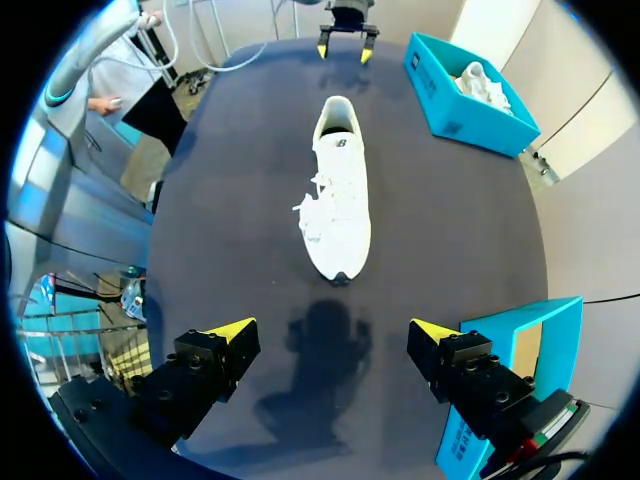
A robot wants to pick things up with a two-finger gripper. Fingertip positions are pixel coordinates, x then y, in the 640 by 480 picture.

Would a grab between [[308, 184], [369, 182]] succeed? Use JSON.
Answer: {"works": true}

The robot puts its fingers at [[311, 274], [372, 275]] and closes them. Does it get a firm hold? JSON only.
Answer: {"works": false, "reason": "slips"}

